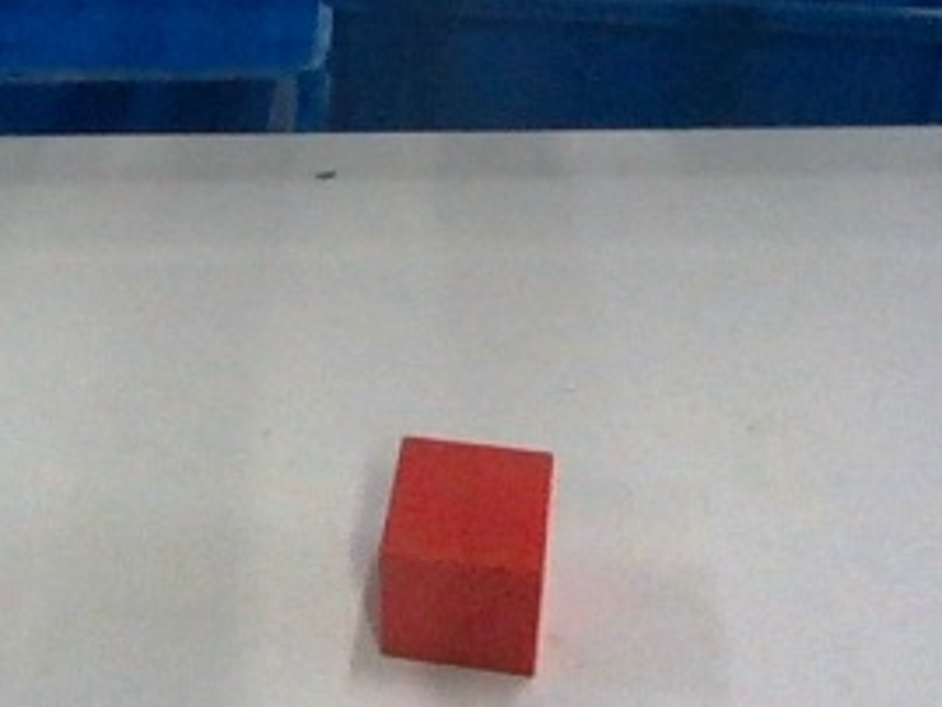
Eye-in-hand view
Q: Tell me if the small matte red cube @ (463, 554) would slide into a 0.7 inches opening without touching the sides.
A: nope
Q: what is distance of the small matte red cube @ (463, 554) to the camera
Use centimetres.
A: around 30.1 centimetres
